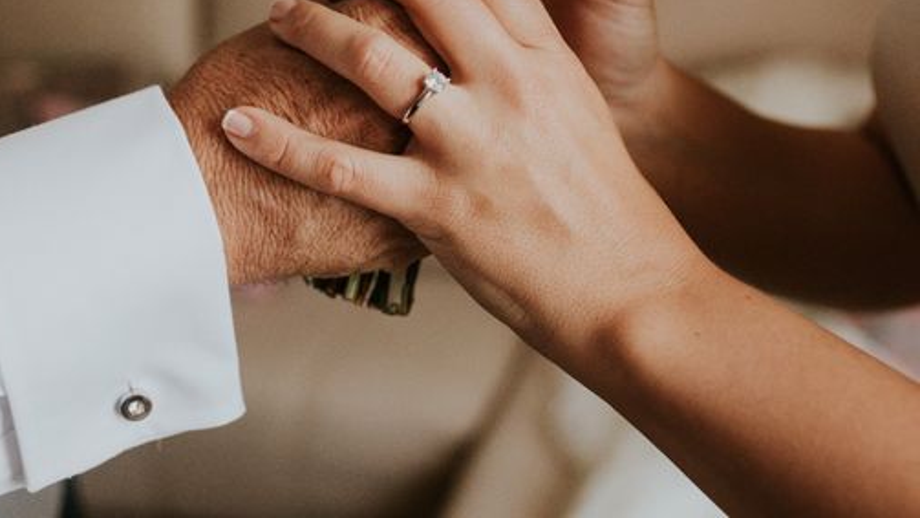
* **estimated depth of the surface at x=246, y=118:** 49 centimetres
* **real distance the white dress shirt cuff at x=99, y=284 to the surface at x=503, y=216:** 13 centimetres
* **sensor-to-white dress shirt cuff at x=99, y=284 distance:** 47 centimetres
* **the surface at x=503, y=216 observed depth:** 48 centimetres
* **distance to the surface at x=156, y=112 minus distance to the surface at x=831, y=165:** -15 centimetres
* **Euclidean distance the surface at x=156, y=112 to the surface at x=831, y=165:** 31 centimetres
